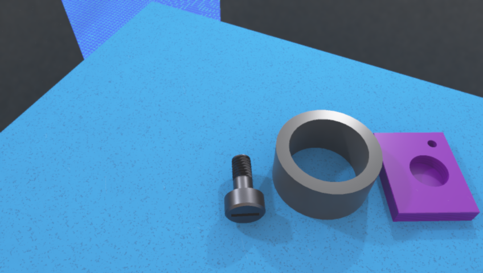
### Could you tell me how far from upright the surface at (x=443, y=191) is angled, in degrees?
90

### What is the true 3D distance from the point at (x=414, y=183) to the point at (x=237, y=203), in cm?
17.9

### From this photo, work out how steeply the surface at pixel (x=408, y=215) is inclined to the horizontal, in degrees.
89

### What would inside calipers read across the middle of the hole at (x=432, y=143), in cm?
1.0

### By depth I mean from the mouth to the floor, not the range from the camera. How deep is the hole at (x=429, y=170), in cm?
1.5

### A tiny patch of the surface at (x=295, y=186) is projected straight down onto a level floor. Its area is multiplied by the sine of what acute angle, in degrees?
0

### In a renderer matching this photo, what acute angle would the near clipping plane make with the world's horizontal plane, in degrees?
39

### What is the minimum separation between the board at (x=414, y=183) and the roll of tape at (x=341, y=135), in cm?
1.2

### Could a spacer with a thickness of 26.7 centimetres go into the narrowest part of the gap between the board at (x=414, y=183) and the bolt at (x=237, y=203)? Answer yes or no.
No.

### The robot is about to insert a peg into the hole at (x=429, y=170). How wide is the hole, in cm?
3.9

